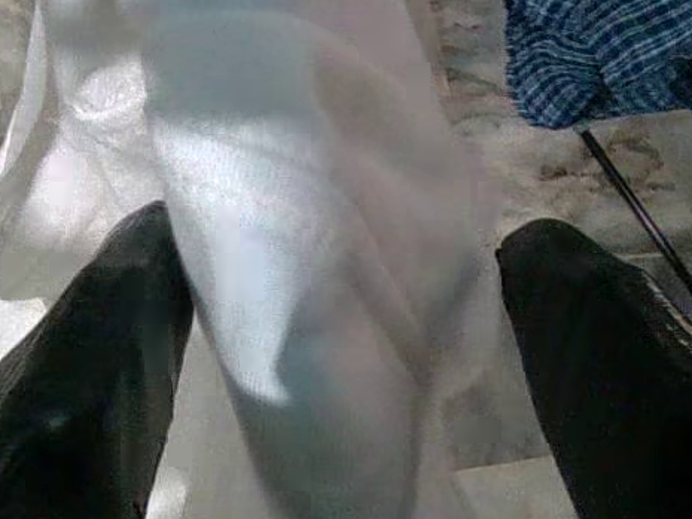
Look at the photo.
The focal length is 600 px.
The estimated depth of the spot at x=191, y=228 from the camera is 7cm.
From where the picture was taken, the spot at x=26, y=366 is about 6cm away.
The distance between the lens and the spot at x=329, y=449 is 7cm.
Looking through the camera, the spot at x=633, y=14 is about 45cm away.
